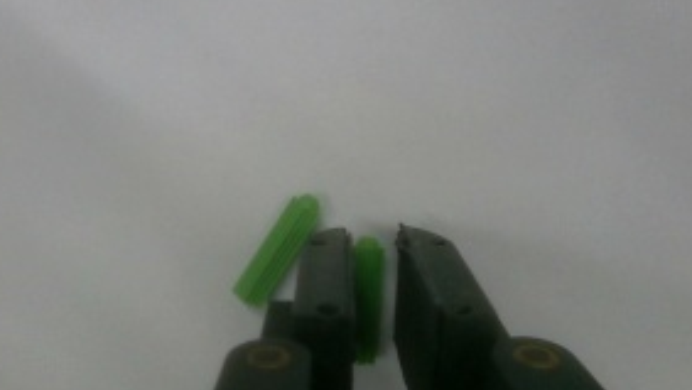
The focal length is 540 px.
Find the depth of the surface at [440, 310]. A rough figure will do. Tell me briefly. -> Somewhere near 68 mm.
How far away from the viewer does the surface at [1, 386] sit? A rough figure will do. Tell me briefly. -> It's roughly 115 mm from the lens.
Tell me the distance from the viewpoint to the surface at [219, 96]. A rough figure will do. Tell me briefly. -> Maybe 115 mm.
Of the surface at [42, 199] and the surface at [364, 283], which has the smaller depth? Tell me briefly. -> The surface at [364, 283] is the nearer one.
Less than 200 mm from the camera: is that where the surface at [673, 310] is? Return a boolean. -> True
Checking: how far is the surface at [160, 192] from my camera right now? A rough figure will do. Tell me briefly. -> 115 mm, roughly.
